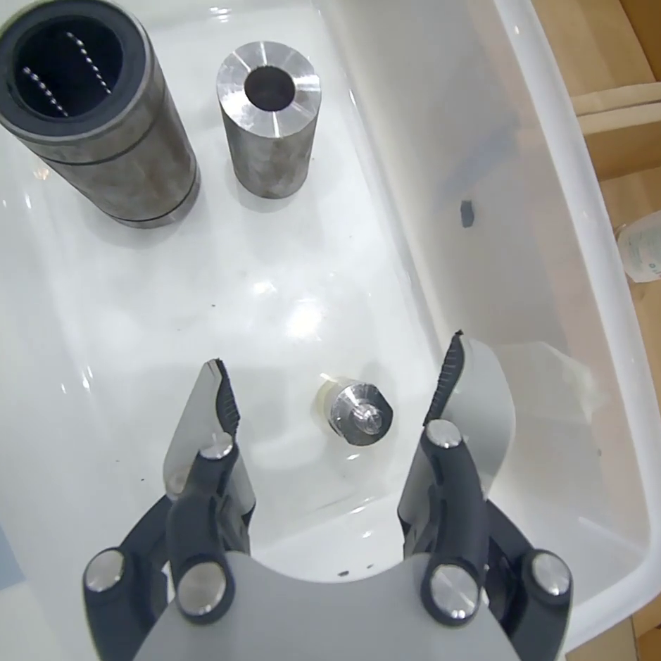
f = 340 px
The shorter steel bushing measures 1.4 inches across.
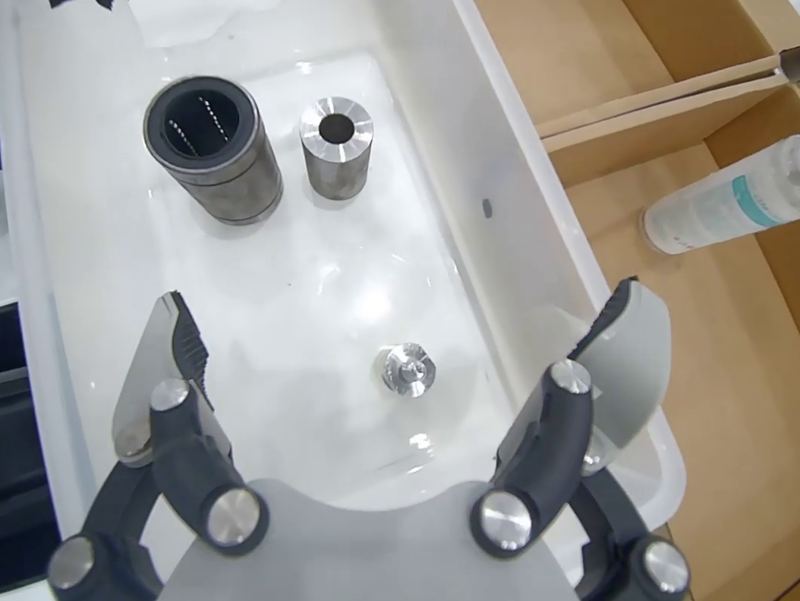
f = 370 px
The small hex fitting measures 1.2 inches across.
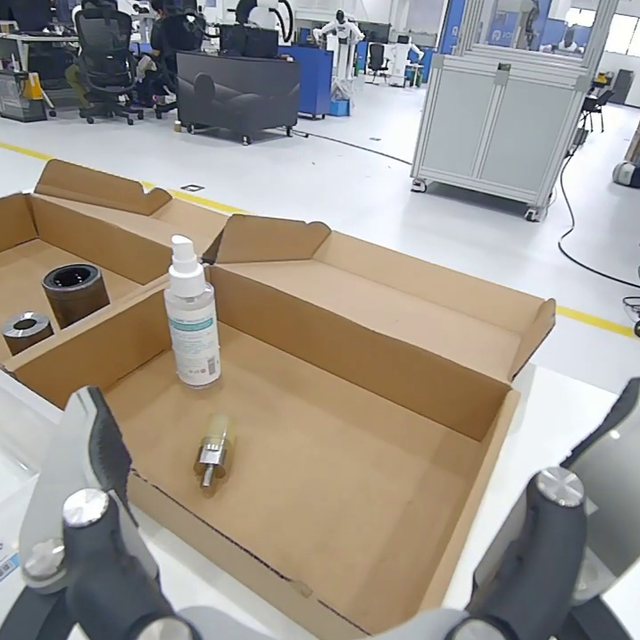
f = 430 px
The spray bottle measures 1.6 inches across.
